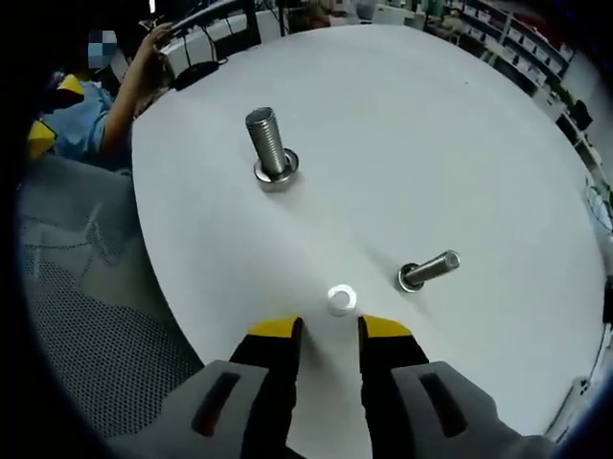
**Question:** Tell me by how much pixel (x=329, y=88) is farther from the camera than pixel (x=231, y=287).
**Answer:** 9.2 centimeters

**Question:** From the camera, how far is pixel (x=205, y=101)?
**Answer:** 23.6 centimeters

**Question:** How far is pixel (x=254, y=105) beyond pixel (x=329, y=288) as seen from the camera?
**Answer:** 8.4 centimeters

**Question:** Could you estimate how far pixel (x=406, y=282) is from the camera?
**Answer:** 11.9 centimeters

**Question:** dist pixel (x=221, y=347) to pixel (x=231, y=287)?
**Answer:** 4.8 centimeters

